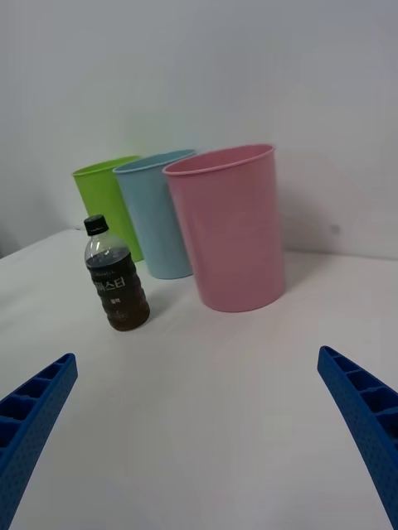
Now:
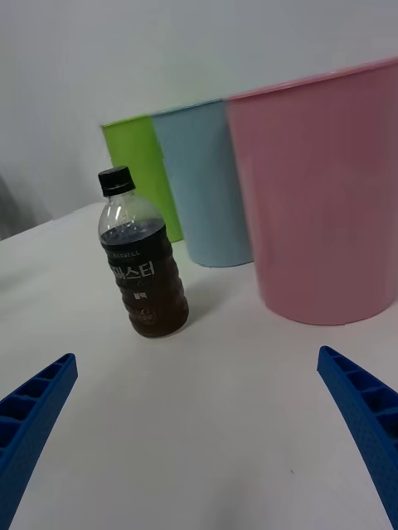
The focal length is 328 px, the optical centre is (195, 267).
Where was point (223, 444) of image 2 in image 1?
[174, 383]
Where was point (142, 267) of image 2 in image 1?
[116, 281]
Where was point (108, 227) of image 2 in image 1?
[91, 255]
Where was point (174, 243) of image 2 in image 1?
[137, 263]
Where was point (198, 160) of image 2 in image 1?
[151, 203]
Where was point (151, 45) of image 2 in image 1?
[110, 109]
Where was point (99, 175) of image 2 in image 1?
[85, 221]
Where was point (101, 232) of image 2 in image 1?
[86, 258]
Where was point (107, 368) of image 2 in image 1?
[94, 353]
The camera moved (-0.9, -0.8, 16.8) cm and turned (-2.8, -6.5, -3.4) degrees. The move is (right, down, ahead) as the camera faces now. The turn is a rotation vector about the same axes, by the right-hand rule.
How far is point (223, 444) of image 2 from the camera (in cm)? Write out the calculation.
In image 1: (174, 383)
Lens distortion: small
Without the rotation = (174, 383) rotated by (2.8, 6.5, 3.4) degrees = (205, 365)
Disparity in y = 365 - 444 = -79 px
Pixels from centre = 365 - 267 = 98 px
Depth = (focal length * move down - pixels from centre * move ahead) / disparity = (328 * (-0.8) - 98 * 16.8) / (-79) = (-262.4 - 1646.4) / (-79) = -1908.8 / (-79) = 24.2 cm
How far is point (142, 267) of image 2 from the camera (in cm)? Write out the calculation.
In image 1: (116, 281)
Lens distortion: small
Without the rotation = (116, 281) rotated by (2.8, 6.5, 3.4) degrees = (154, 261)
Disparity in x = 154 - 142 = 12 px
Pixels from centre = 154 - 195 = -41 px
Depth = (focal length * move right - pixels from centre * move ahead) / disparity = (328 * (-0.9) - (-41) * 16.8) / 12 = (-295.2 - (-688.8)) / 12 = 393.6 / 12 = 32.8 cm
